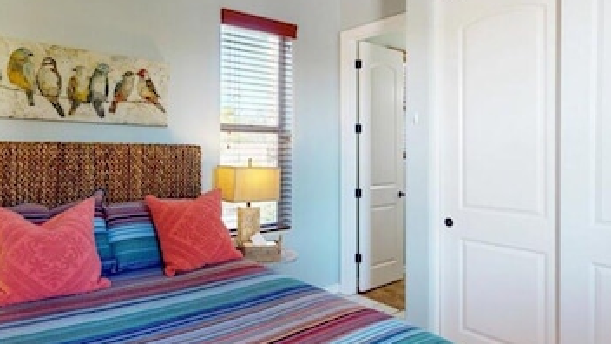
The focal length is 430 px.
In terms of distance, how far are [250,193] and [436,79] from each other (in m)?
1.39

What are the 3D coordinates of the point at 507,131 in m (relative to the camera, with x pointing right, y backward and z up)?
(1.10, -2.53, 0.24)

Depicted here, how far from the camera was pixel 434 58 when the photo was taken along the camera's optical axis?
2.79 metres

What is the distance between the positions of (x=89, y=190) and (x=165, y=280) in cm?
88

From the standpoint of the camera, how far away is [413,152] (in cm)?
292

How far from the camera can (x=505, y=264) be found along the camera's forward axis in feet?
8.53

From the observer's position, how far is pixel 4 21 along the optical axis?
2.11m

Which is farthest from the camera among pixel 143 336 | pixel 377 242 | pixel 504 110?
pixel 377 242

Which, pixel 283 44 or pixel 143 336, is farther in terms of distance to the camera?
pixel 283 44

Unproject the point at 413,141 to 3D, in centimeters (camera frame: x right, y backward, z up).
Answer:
(69, -291, 21)

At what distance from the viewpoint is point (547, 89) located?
2.39 m

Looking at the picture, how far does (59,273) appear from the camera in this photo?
1652 mm

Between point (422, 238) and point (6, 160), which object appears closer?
point (6, 160)

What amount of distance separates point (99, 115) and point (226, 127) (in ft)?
3.23

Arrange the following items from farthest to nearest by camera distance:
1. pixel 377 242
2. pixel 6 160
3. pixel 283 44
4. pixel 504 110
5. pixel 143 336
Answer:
pixel 377 242 → pixel 283 44 → pixel 504 110 → pixel 6 160 → pixel 143 336

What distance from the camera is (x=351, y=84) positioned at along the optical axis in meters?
3.92

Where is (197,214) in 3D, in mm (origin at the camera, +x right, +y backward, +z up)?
(-595, -2275, -224)

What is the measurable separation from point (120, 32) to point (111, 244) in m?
1.36

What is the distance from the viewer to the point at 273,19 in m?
3.41

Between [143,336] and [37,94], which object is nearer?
[143,336]

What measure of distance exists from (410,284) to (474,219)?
0.63 meters

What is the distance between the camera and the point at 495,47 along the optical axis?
255cm

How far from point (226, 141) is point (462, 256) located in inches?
70.2
